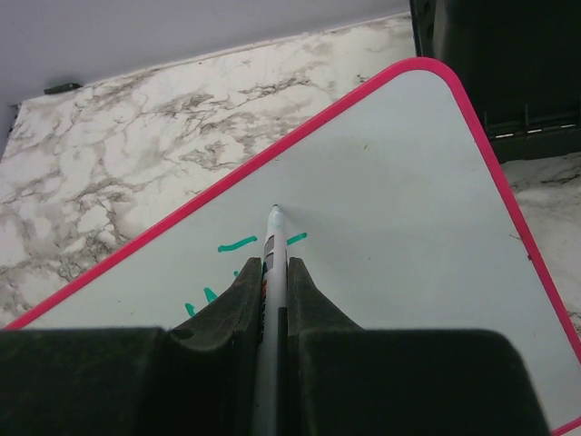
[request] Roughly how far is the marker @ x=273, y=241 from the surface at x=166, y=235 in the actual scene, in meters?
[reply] around 0.070 m
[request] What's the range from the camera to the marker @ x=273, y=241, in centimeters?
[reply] around 15.6 cm
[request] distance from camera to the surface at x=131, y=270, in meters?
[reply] around 0.198 m
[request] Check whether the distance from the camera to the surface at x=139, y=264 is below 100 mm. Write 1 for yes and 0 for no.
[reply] 0
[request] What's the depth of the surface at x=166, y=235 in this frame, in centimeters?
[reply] around 19.3 cm
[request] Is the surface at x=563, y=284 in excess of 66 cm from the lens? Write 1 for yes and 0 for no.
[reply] 0
